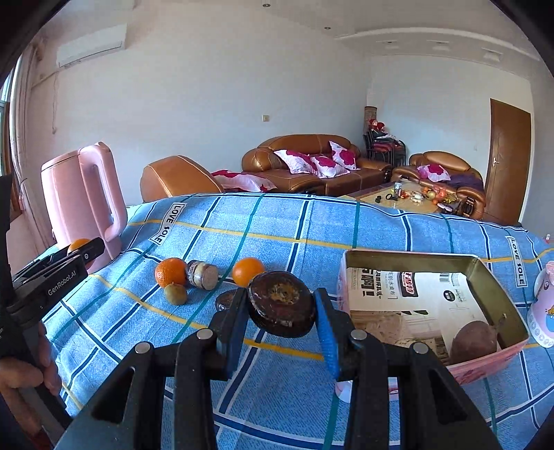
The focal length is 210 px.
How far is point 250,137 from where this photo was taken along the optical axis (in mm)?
2432

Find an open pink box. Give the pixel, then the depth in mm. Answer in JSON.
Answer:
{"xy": [415, 257], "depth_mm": 221}

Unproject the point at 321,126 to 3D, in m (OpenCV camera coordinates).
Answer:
(0.679, -1.794, 3.045)

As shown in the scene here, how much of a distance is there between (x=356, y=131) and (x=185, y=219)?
165.38 inches

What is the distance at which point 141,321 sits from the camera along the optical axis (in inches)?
7.67

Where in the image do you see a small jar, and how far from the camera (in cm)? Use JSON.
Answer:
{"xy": [203, 275], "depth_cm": 23.6}

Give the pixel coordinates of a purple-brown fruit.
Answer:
(474, 340)

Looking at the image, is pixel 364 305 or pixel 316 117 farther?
pixel 316 117

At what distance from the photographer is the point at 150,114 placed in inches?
62.77

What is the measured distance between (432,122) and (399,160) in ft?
3.525

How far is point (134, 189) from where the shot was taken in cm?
178.5

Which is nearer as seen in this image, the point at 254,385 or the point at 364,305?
the point at 254,385

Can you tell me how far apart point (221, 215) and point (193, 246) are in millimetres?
70

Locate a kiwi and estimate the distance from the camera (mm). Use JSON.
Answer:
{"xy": [175, 294], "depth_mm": 214}

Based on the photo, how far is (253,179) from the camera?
4.772 feet

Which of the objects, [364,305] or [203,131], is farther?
[203,131]

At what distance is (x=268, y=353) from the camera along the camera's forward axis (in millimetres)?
169

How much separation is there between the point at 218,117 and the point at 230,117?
0.159 m

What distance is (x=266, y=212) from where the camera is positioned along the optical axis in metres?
0.331

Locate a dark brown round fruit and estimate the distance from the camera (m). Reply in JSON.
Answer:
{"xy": [281, 301], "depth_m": 0.107}

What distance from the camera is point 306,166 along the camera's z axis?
7.115 feet

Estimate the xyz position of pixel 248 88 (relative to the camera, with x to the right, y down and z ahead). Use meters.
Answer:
(-0.384, -1.841, 2.129)
